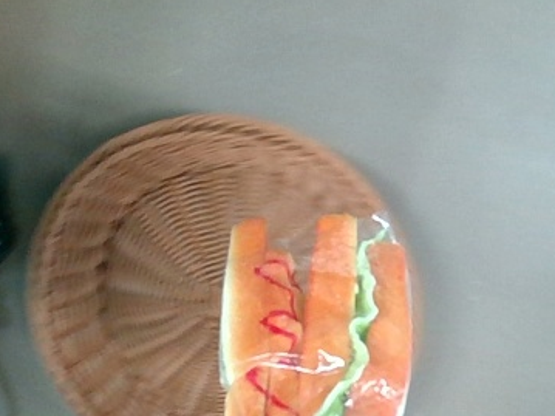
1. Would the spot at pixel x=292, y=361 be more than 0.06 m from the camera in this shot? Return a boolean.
True
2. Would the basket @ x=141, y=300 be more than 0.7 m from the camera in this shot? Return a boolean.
False
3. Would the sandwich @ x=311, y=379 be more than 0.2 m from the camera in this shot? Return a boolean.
False
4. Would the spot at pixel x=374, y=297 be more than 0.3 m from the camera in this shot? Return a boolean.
False
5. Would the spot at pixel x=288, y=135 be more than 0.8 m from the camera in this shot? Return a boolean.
False
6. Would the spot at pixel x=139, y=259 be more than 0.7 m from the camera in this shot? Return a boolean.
False
